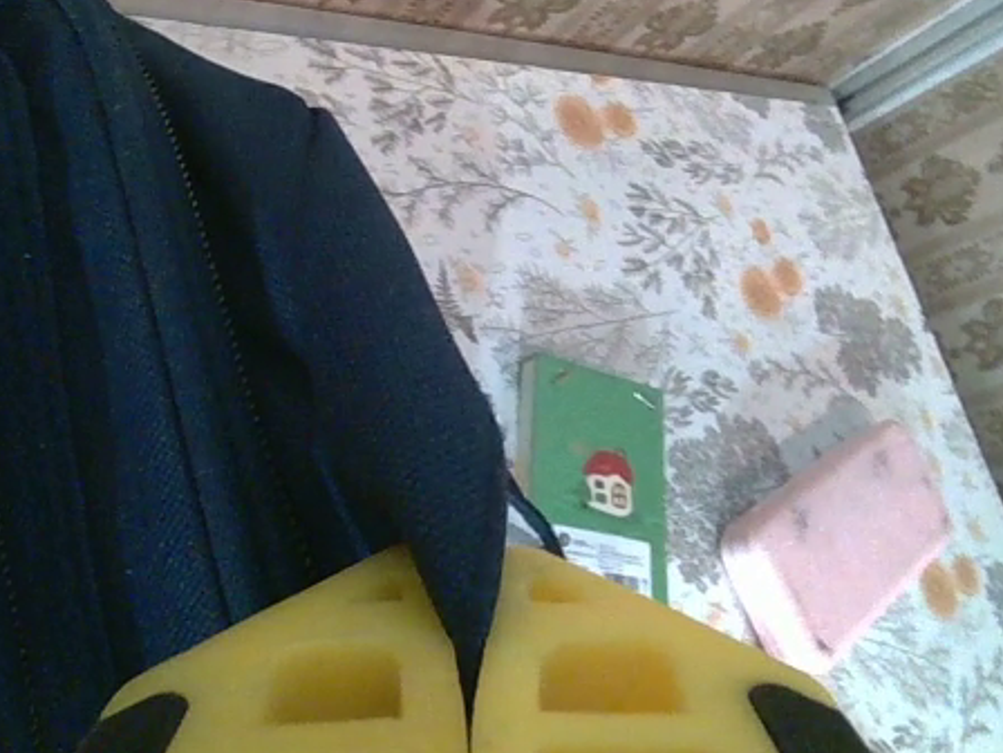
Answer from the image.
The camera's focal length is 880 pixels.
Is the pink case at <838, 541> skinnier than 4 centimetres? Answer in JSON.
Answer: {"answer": false}
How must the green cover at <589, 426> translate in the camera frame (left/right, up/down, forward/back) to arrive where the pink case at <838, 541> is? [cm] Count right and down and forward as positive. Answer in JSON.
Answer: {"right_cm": 15.8, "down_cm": 7.8, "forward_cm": 5.2}
